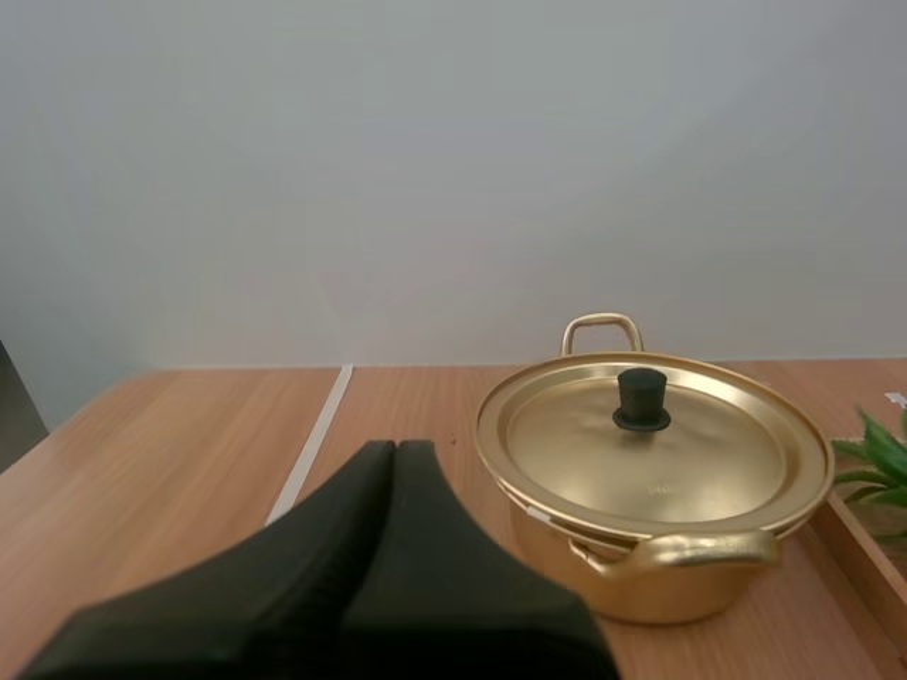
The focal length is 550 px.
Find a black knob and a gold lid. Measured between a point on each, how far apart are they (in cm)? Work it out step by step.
Black knob: at (641, 414), depth: about 27.7 cm
Gold lid: at (739, 463), depth: about 25.6 cm
Offset across the image: about 4.5 cm
Depth offset = 27.7 - 25.6 = 2.1 cm
Distance = sqrt(offset across the image^2 + depth offset^2) = sqrt(4.5^2 + 2.1^2) = 5.0 cm
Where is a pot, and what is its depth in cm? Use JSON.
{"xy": [656, 473], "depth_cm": 25.0}
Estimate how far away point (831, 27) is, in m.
0.376
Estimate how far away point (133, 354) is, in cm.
52.8
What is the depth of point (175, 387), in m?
0.499
